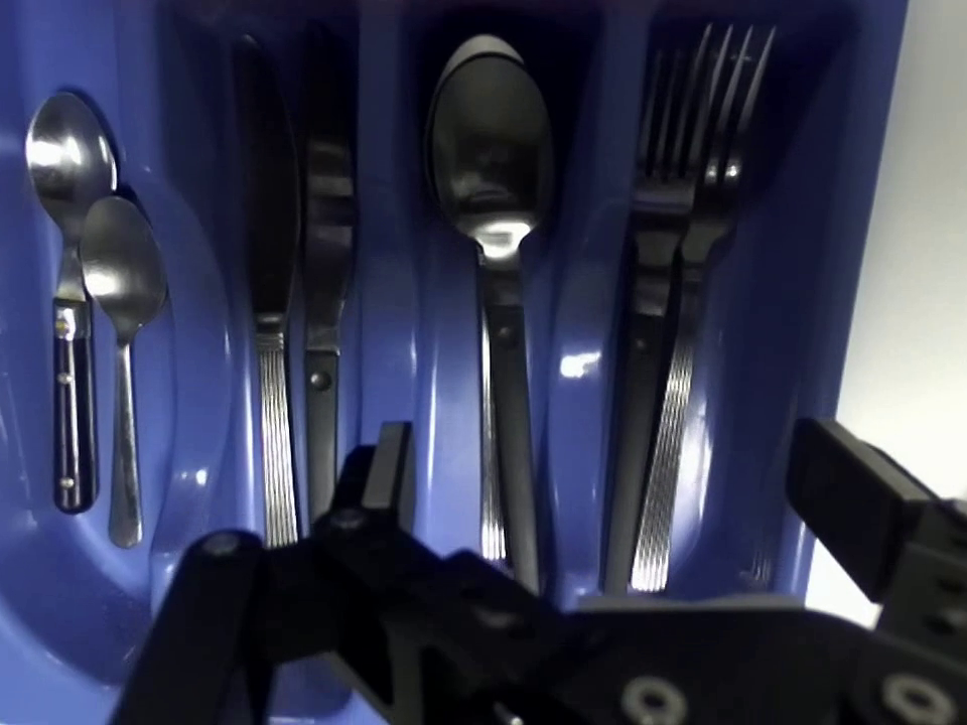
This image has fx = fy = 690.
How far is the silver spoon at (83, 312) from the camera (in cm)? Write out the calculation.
True size ≈ 14.2 cm
Opposite edges: (65, 92), (98, 489)
Apparent size = sqrt((98 - 65)^2 + (489 - 92)^2) = 398 px
Depth = focal length * true size / apparent size = 690 * 14.2 / 398 = 24.6 cm
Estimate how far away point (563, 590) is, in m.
0.240
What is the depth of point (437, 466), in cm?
25.3
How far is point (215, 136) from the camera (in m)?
0.224
